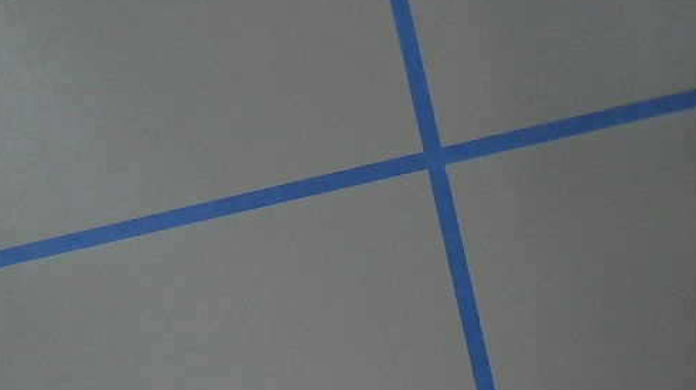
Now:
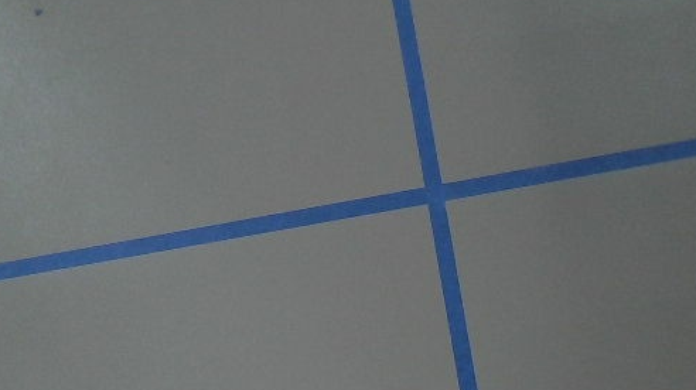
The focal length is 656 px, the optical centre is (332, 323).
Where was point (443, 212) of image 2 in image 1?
[444, 177]
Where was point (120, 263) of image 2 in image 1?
[115, 246]
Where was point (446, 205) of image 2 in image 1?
[446, 169]
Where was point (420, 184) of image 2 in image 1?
[419, 149]
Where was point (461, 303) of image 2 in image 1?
[467, 269]
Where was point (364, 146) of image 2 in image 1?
[359, 112]
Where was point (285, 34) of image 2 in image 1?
[271, 1]
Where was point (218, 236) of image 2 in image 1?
[214, 213]
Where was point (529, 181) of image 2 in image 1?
[530, 141]
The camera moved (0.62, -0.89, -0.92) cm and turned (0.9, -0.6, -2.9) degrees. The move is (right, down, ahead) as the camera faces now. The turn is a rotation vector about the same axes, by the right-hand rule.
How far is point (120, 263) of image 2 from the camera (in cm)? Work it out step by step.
Same point in image 1: (115, 246)
Lens distortion: small
Corrected for the turn = (115, 246) rotated by (-0.9, 0.6, 2.9) degrees = (127, 246)
Parallax in y = 246 - 263 = -17 px
Pixels from centre = 246 - 323 = -77 px
Depth = (focal length * move down - pixels from centre * move ahead) / parallax = (656 * (-0.89) - (-77) * (-0.92)) / (-17) = (-583.84 - 70.84) / (-17) = -654.68 / (-17) = 38.5 cm
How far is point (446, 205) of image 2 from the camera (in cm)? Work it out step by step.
Same point in image 1: (446, 169)
Lens distortion: small
Corrected for the turn = (446, 169) rotated by (-0.9, 0.6, 2.9) degrees = (460, 186)
Parallax in y = 186 - 205 = -19 px
Pixels from centre = 186 - 323 = -137 px
Depth = (focal length * move down - pixels from centre * move ahead) / parallax = (656 * (-0.89) - (-137) * (-0.92)) / (-19) = (-583.84 - 126.04) / (-19) = -709.88 / (-19) = 37.4 cm
